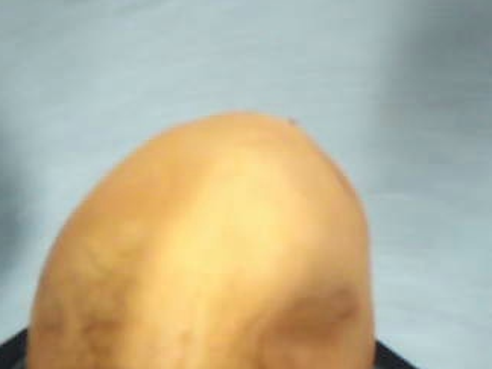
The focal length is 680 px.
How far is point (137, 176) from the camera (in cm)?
10.0
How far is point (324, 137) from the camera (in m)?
0.302
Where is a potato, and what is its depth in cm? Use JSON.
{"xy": [201, 356], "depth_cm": 8.8}
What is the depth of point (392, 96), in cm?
29.6
